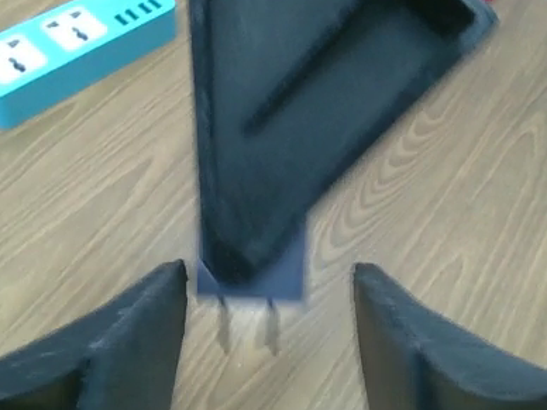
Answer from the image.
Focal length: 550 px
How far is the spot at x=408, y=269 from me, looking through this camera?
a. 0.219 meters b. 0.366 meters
b
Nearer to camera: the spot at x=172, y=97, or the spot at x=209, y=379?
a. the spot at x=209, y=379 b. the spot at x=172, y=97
a
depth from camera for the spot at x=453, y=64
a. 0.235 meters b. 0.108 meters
b
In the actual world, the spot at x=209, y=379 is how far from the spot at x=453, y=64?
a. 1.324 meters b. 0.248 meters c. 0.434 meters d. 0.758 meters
b
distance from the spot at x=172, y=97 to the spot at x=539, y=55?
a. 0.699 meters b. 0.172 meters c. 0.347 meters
c
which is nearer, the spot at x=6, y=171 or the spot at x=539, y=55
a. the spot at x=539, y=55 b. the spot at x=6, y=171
b
